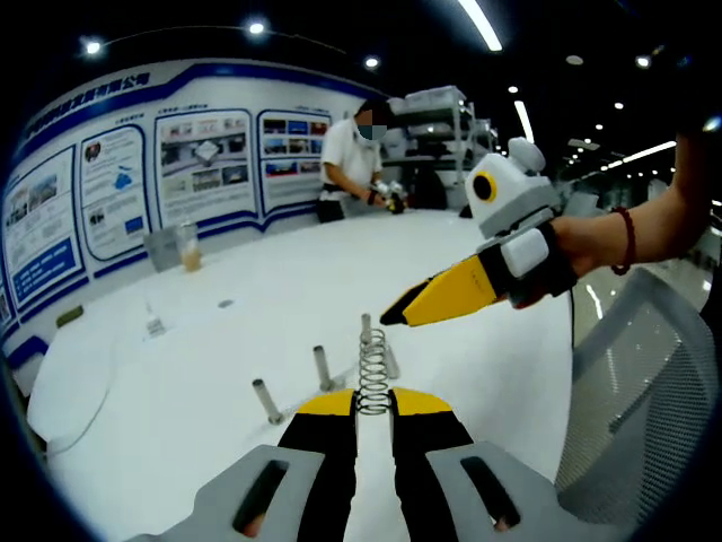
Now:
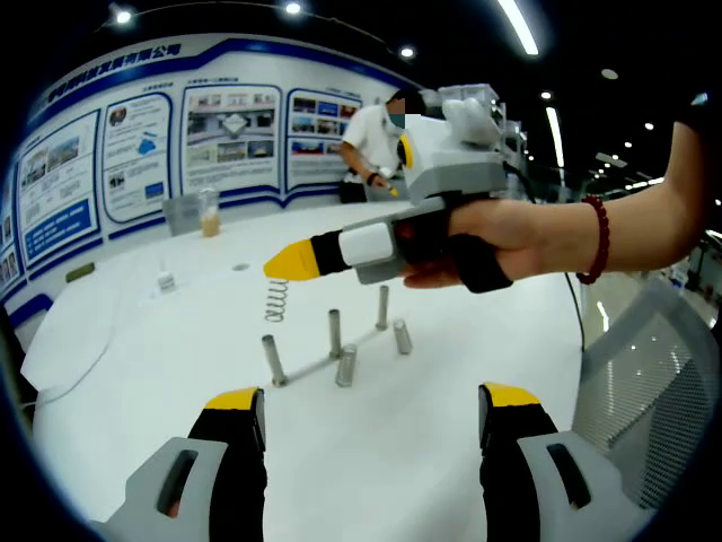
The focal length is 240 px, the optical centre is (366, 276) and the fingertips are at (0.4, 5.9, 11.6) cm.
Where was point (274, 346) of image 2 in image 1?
[265, 389]
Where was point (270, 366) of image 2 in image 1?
[264, 407]
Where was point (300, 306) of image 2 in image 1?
[285, 345]
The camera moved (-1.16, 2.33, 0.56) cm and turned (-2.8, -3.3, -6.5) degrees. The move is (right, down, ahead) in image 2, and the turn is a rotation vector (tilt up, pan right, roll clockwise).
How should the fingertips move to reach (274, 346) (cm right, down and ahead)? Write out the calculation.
Match in image 1: (265, 389)
Lens distortion: too large to triangulate
Depth ~ 19.2 cm
Right of the camera ~ -8.0 cm
Down from the camera ~ 6.1 cm
Offset = (right, down, depth) - fingertips = (-8.0, 6.1, 19.2) - (0.4, 5.9, 11.6) = (-8.4, 0.2, 7.6) cm
Would the fingertips close on that exact spot? no
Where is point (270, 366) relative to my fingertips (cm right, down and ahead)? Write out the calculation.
Match in image 1: (264, 407)
Lens distortion: too large to triangulate
Depth ~ 19.8 cm
Right of the camera ~ -8.9 cm
Down from the camera ~ 8.3 cm
Offset = (right, down, depth) - fingertips = (-8.9, 8.3, 19.8) - (0.4, 5.9, 11.6) = (-9.3, 2.4, 8.2) cm
Would the fingertips close on that exact spot? no
